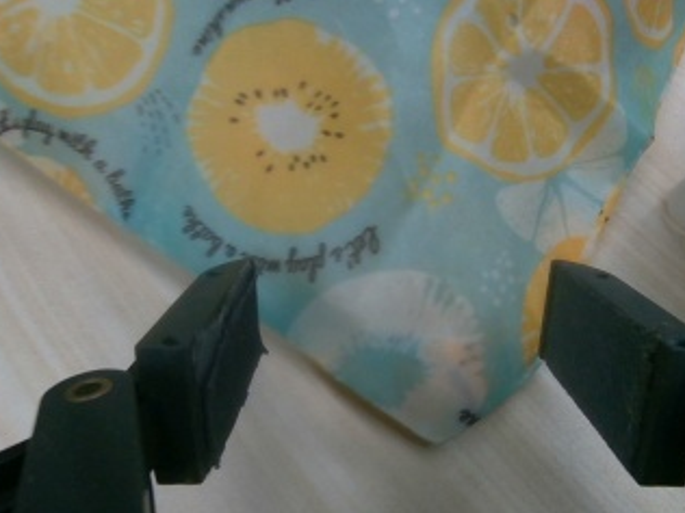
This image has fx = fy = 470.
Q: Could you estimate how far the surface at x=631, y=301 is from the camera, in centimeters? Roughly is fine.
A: 7 cm
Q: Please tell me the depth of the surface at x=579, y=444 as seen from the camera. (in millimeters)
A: 110 mm
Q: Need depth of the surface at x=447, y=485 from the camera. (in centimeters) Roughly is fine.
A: 11 cm
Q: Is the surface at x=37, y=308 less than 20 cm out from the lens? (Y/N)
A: Y
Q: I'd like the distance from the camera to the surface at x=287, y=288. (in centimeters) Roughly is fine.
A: 11 cm
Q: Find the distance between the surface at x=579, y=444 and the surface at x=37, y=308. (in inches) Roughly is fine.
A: 6 in
